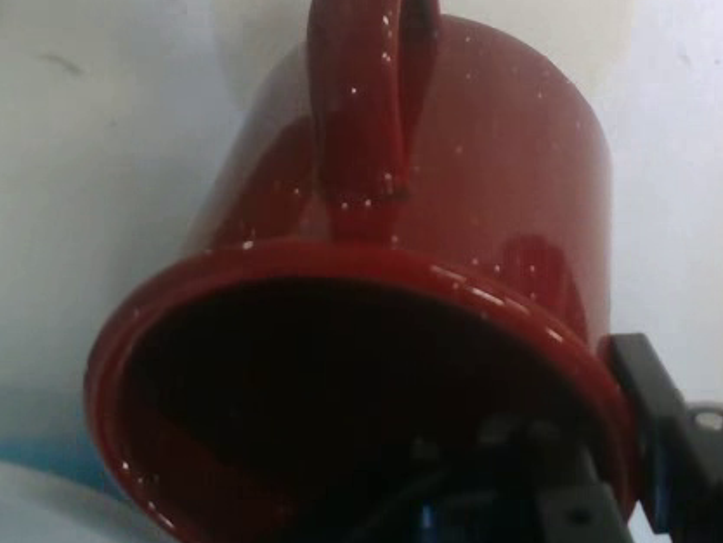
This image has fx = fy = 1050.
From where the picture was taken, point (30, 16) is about 28.2 cm away.
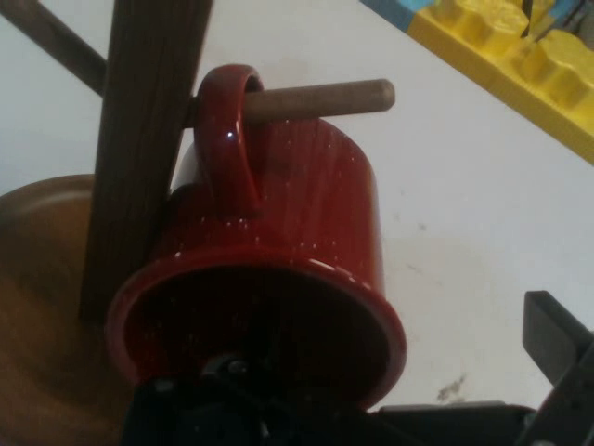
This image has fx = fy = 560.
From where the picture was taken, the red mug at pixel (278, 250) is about 15.8 cm away.
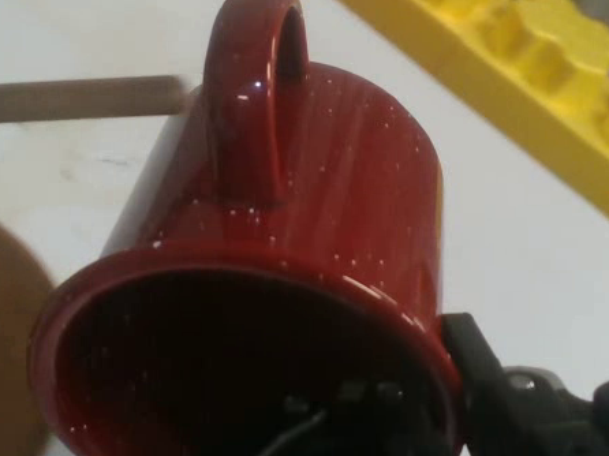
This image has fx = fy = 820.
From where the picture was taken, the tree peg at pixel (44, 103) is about 19.8 cm away.
